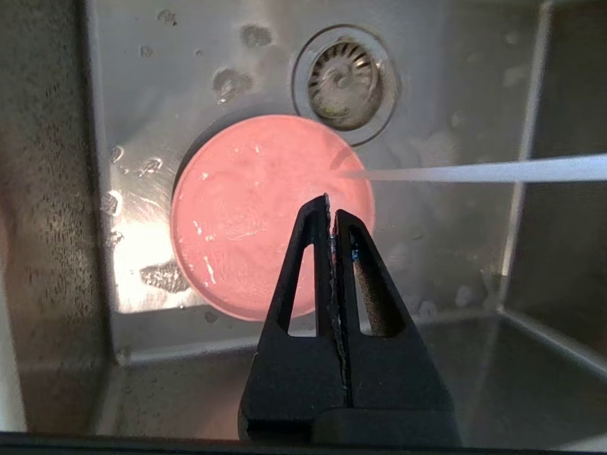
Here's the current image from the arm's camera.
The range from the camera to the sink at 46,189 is 23.0 cm.
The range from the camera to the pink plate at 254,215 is 38.9 cm.
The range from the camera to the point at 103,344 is 35.5 cm.
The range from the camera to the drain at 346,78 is 41.9 cm.
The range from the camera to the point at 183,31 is 35.7 cm.
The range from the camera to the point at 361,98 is 42.8 cm.
